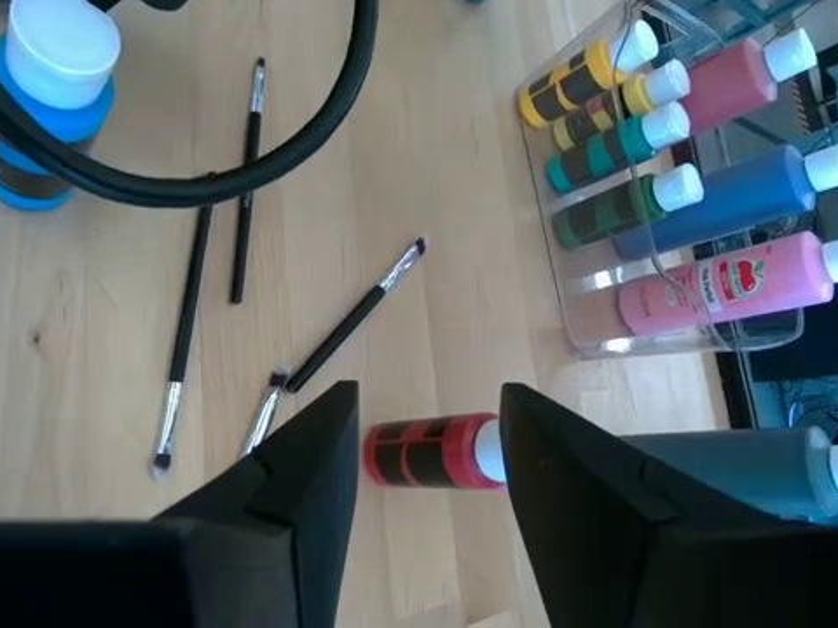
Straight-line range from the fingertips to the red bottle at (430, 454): 156 mm.
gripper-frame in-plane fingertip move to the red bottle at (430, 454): 10 mm to the right; 96 mm down.
